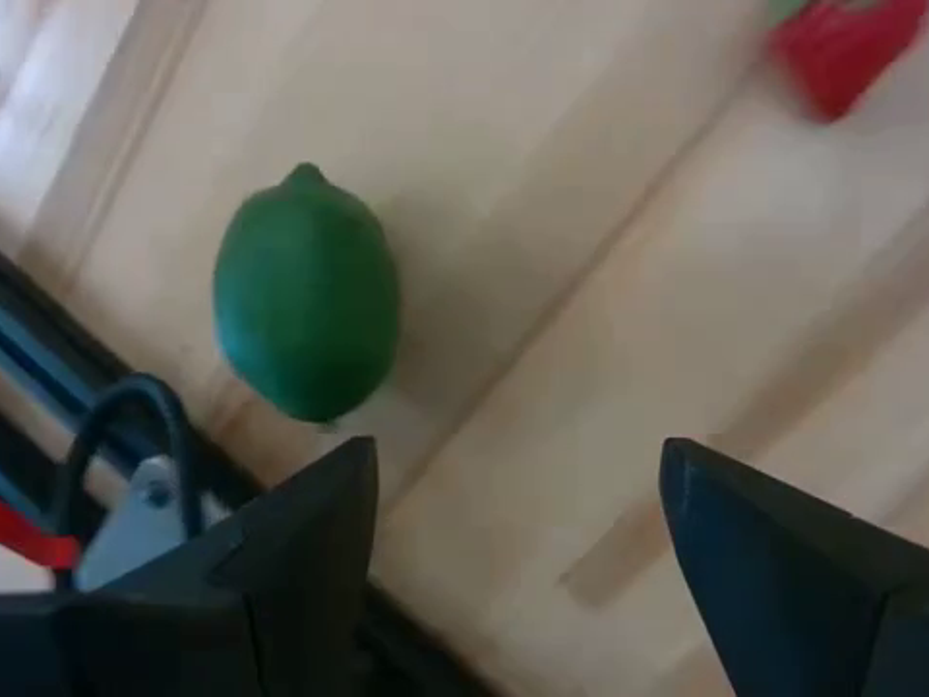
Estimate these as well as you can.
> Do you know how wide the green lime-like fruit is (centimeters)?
Roughly 5.6 cm
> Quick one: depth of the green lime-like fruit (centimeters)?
Roughly 15.2 cm
